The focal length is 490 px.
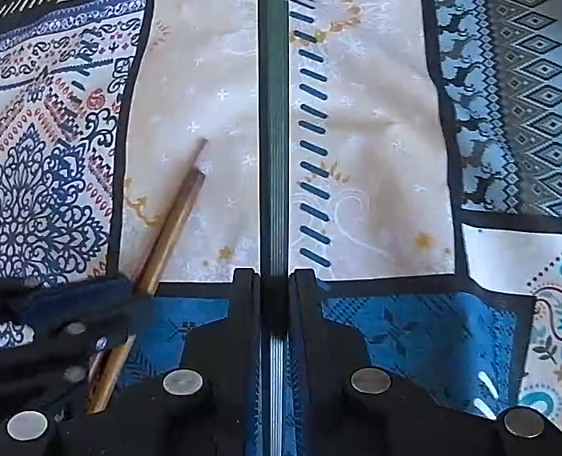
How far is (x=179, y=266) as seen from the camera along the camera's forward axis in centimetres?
23.4

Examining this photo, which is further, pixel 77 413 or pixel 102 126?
pixel 102 126

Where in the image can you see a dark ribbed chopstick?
[273, 116]

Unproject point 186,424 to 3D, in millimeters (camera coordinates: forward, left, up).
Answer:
(74, 15, -32)

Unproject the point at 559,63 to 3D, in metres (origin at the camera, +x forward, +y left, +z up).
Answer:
(0.202, -0.136, 0.075)

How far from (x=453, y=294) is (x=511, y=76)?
0.109 metres

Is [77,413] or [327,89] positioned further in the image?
[327,89]

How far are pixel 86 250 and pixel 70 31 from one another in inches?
6.25

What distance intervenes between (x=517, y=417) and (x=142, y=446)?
58mm

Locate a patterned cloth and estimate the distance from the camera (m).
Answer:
[359, 84], 0.225 m

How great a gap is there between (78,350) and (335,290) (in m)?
0.108

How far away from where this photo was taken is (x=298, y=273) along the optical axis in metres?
0.117

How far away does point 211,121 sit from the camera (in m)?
0.245

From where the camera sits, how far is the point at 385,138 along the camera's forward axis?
21.5 cm

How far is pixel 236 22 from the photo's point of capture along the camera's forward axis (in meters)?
0.254

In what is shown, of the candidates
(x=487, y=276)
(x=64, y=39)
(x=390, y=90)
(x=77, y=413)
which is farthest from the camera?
(x=64, y=39)

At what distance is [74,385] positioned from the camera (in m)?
0.149

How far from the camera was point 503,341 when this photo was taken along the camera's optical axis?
0.183 m

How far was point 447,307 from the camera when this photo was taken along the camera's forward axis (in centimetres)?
18.3
